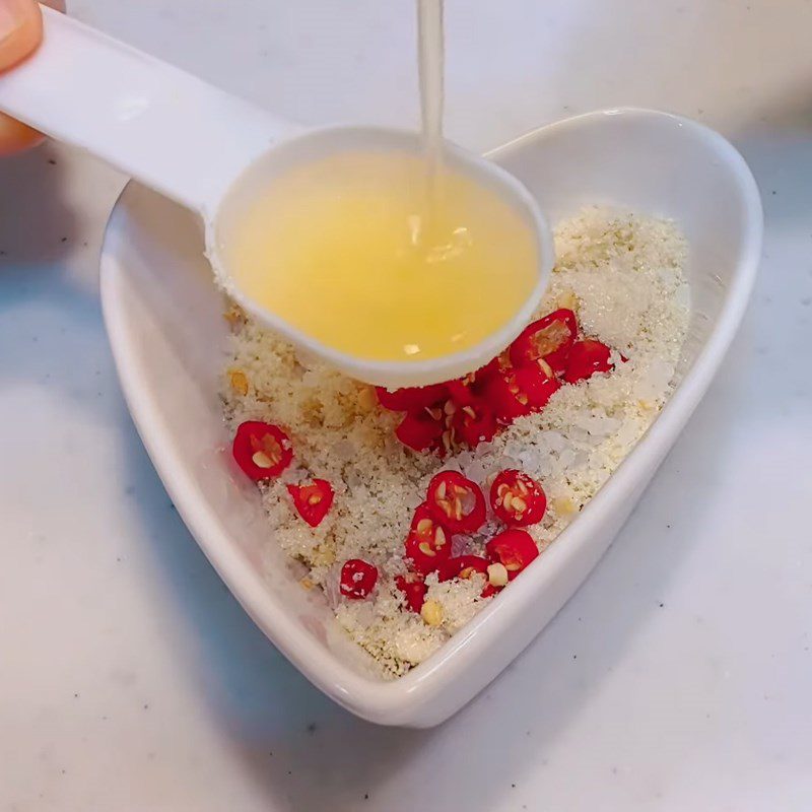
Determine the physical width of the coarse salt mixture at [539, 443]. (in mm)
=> Approximately 70 millimeters
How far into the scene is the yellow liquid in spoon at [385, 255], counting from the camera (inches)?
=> Approximately 7.8 inches
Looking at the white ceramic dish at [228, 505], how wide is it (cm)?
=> Approximately 9.0 centimeters
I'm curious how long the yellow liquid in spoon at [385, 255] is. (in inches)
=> Approximately 1.7 inches
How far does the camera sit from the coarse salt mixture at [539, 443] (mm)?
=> Approximately 202 millimeters
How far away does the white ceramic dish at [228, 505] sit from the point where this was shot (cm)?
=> Approximately 18.9 centimeters
